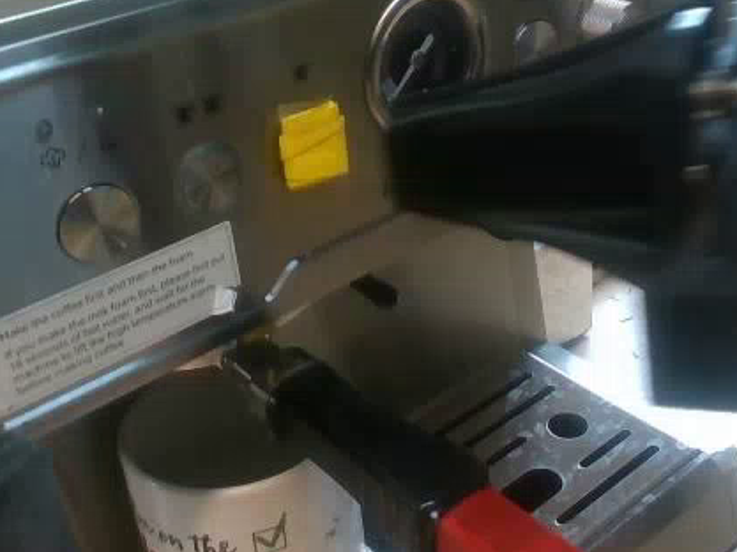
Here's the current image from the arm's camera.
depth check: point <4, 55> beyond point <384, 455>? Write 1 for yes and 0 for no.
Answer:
0
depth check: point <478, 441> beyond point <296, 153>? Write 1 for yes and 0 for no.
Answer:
1
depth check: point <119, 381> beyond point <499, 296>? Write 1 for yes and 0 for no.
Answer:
0
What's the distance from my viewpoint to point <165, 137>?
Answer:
9.8 in.
